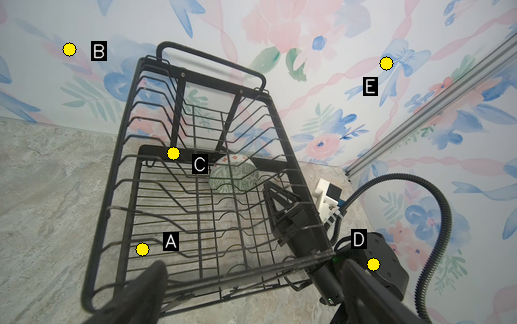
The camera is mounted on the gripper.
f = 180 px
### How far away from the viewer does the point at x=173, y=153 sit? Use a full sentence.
The point at x=173, y=153 sits 40.2 cm from the camera.

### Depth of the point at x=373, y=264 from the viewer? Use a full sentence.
From the viewpoint of this photo, the point at x=373, y=264 is 22.3 cm away.

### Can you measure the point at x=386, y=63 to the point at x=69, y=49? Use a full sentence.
The vector from the point at x=386, y=63 to the point at x=69, y=49 has a length of 66.8 cm.

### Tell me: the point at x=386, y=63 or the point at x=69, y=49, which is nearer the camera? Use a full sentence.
Of the point at x=386, y=63 and the point at x=69, y=49, the shallower in depth is the point at x=69, y=49.

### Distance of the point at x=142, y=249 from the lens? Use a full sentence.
Seen from the camera, the point at x=142, y=249 lies at a depth of 33.3 cm.

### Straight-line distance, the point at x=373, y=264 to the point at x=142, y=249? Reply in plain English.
Straight-line distance, the point at x=373, y=264 to the point at x=142, y=249: 37.1 cm.

